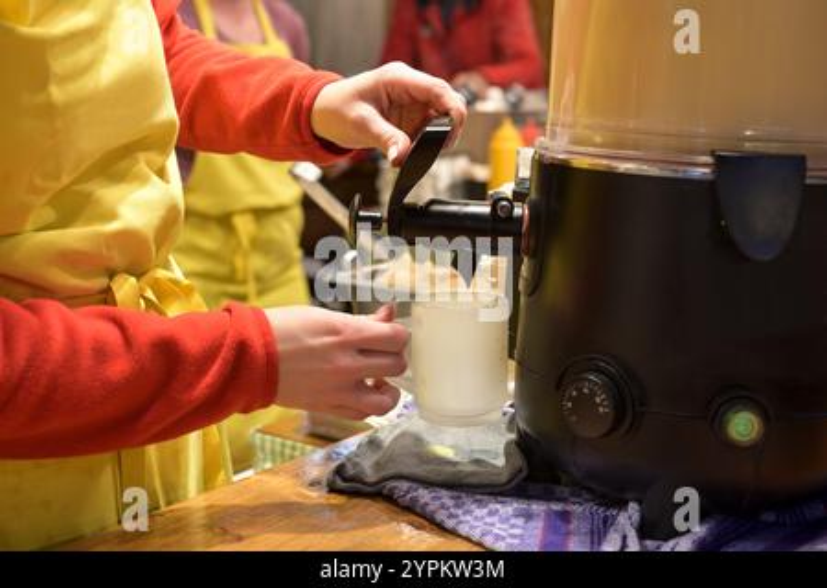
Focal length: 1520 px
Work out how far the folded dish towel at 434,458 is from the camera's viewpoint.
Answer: The depth is 115.9 centimetres.
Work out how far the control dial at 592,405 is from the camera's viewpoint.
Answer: The depth is 106.1 centimetres.
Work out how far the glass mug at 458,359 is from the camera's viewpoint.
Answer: The depth is 118.1 centimetres.
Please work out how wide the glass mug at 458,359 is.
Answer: Around 7.5 centimetres across.
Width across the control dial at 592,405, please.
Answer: 4.7 centimetres wide.
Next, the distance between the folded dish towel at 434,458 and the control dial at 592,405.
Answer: 15.4 centimetres or so.
